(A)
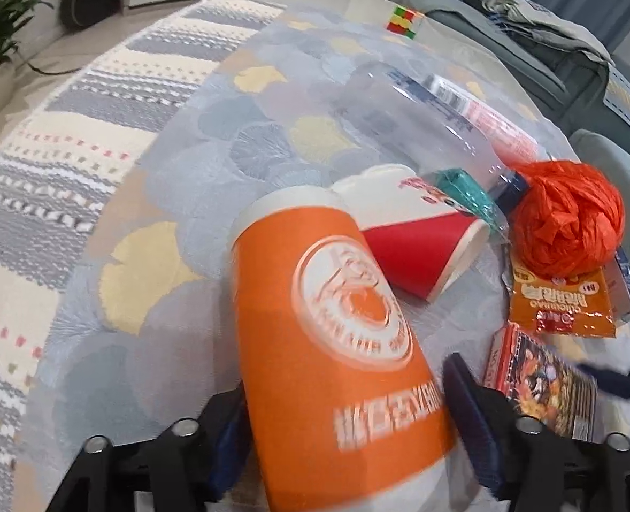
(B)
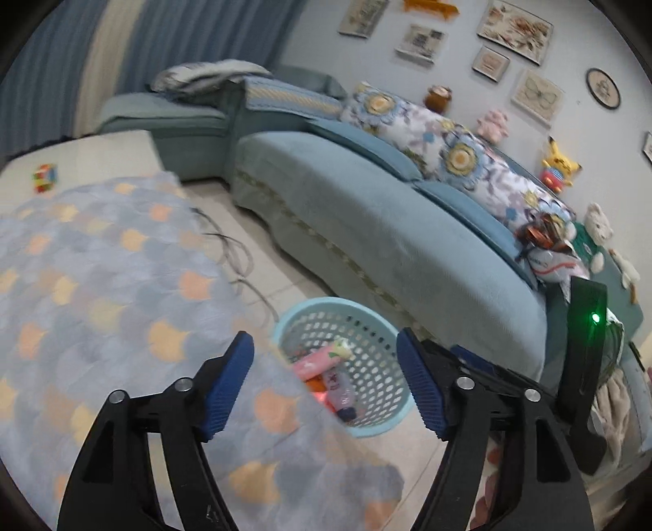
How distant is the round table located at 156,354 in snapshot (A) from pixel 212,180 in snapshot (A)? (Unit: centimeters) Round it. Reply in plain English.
Measured point to point, pixel 212,180 in snapshot (A) and the round table located at 156,354 in snapshot (A) are 10 centimeters apart.
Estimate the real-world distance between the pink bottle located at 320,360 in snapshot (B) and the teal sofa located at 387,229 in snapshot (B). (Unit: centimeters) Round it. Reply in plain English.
Measured point to point, the pink bottle located at 320,360 in snapshot (B) and the teal sofa located at 387,229 in snapshot (B) are 43 centimeters apart.
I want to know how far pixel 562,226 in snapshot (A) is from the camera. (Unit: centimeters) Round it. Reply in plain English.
The camera sees pixel 562,226 in snapshot (A) at a depth of 16 centimeters.
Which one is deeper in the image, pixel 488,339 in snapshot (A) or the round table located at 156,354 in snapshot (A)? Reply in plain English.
For the round table located at 156,354 in snapshot (A) versus pixel 488,339 in snapshot (A), the deeper object is pixel 488,339 in snapshot (A).
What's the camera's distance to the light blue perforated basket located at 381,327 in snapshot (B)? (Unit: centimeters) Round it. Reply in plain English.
The light blue perforated basket located at 381,327 in snapshot (B) appears at a camera distance of 49 centimeters.
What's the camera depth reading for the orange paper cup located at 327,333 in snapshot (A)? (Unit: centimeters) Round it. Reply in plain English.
The distance between the lens and the orange paper cup located at 327,333 in snapshot (A) is 9 centimeters.
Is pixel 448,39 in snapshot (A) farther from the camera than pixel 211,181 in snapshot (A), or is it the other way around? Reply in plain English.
Of pixel 448,39 in snapshot (A) and pixel 211,181 in snapshot (A), the more remote from the camera is pixel 448,39 in snapshot (A).
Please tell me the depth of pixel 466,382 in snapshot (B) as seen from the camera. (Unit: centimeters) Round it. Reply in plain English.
Measured from the camera, pixel 466,382 in snapshot (B) is 7 centimeters away.
